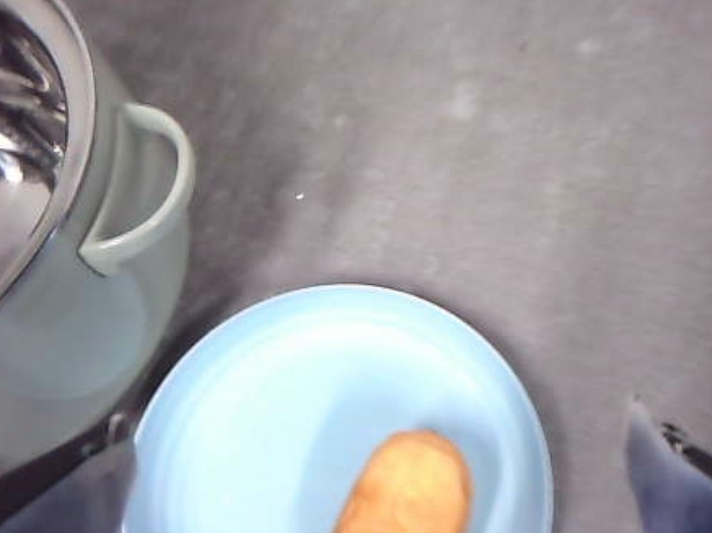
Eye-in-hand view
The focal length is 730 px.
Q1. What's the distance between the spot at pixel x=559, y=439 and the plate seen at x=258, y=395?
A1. I'd say 155 millimeters.

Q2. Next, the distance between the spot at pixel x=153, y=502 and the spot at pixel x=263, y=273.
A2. ~134 millimeters

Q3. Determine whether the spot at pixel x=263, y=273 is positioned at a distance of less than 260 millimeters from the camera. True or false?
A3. False

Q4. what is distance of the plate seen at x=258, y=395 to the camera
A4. Roughly 380 millimeters.

